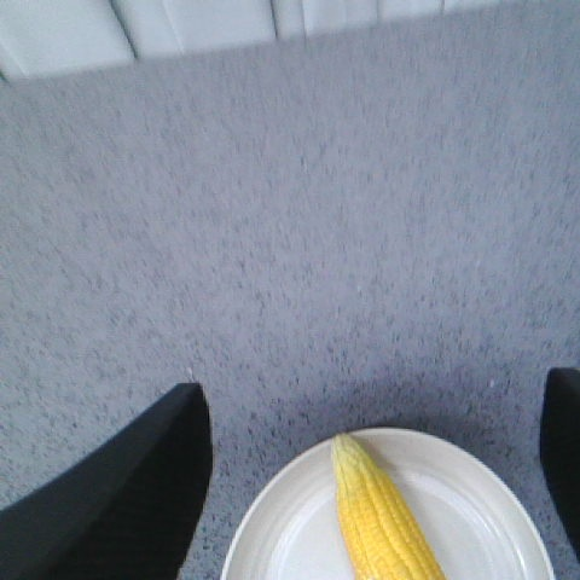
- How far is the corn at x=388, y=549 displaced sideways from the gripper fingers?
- Right 0.012 metres
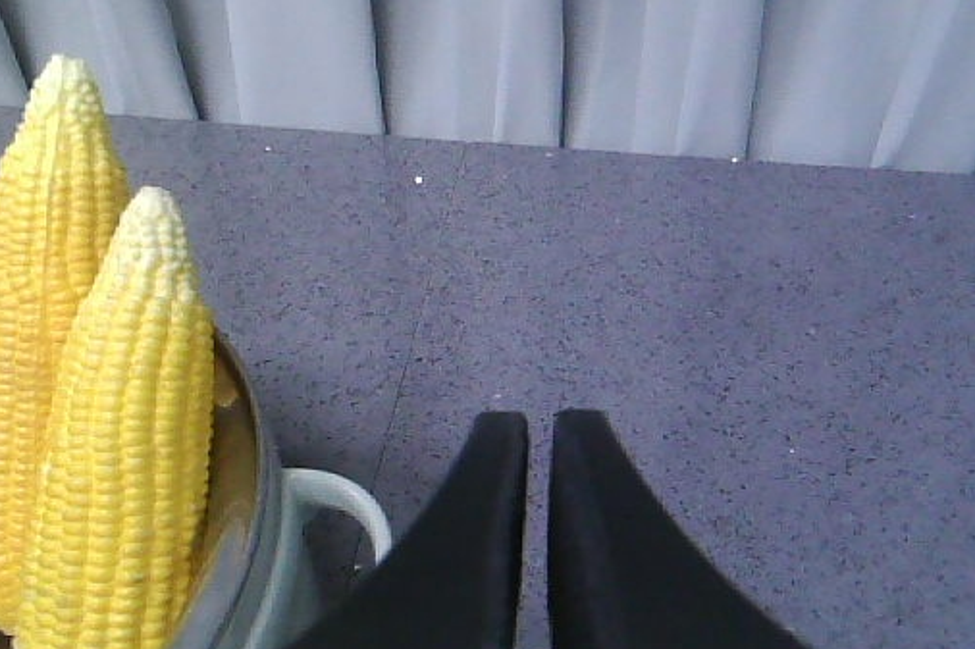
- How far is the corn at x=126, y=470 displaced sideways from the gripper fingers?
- Left 0.114 metres
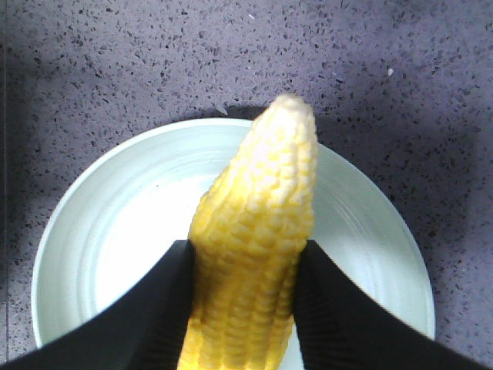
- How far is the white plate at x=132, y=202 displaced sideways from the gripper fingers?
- Left 0.059 metres
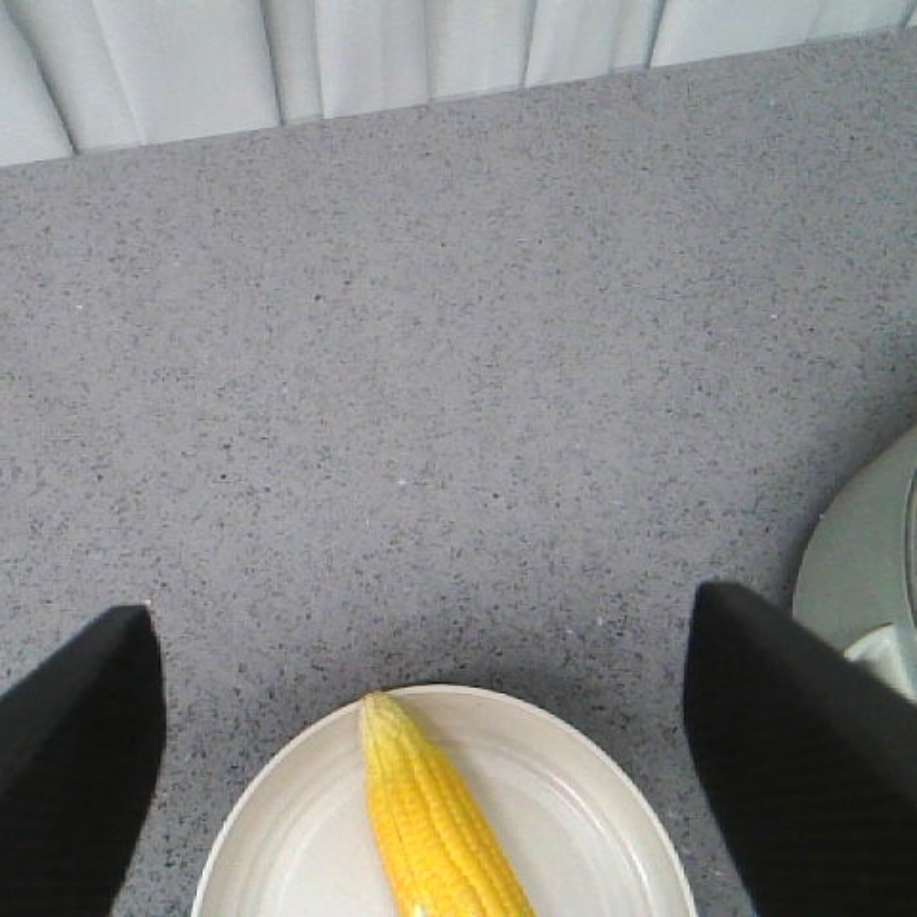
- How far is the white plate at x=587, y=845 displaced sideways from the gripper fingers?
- Right 0.074 metres
